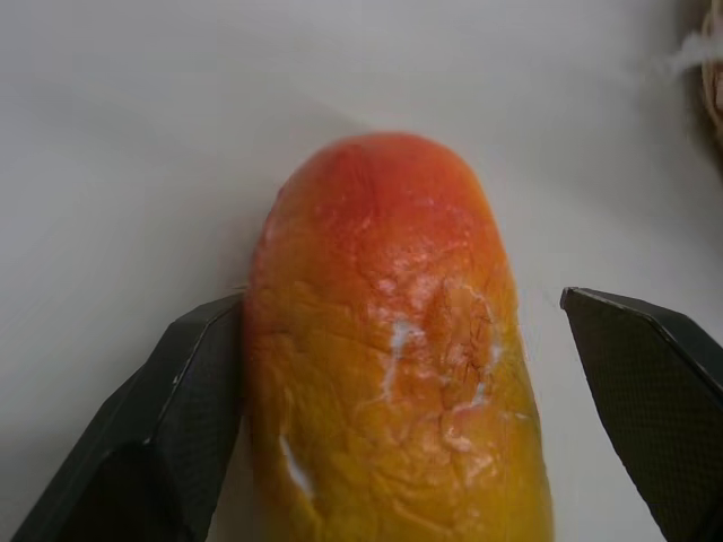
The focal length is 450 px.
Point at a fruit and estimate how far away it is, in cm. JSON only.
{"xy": [384, 372], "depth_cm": 6.8}
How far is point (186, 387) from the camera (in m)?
0.06
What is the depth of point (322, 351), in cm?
6.9
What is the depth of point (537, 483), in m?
0.07
